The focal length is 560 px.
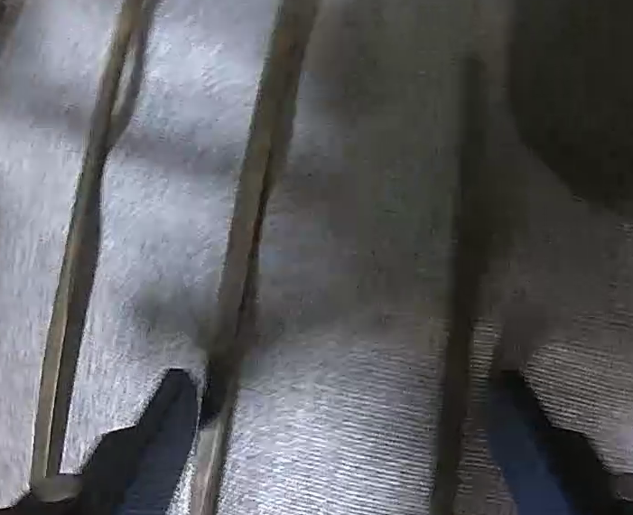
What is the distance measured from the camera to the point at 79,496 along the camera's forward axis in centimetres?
7.7

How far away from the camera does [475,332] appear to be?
0.122 m

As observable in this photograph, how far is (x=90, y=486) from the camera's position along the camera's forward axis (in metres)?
0.079

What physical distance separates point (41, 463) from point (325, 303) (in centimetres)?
10.4

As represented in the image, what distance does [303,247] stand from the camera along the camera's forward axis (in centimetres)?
13.2

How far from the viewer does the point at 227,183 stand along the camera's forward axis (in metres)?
0.137

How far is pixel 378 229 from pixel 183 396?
0.058 metres

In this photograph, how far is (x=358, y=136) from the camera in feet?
0.427

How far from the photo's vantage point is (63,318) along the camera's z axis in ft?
0.481

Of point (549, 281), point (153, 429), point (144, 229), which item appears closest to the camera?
point (153, 429)

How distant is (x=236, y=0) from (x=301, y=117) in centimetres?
4.1

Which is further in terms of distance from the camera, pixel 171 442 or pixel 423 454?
pixel 423 454

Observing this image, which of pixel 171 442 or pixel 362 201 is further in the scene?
pixel 362 201

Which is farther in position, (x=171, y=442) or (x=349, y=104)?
(x=349, y=104)

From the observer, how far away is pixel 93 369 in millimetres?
144

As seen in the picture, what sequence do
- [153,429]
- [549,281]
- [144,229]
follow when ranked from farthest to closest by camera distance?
[144,229], [549,281], [153,429]

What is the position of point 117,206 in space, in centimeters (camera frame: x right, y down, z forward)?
(-5.4, -1.3, 14.4)

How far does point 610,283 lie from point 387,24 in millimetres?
83

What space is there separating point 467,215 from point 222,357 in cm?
6.8

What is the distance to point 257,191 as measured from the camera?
0.135 m

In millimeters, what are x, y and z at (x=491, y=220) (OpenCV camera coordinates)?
(40, -8, 123)

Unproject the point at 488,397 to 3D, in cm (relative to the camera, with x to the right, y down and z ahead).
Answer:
(3.8, 3.2, 11.7)

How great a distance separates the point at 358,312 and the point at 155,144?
6.9cm
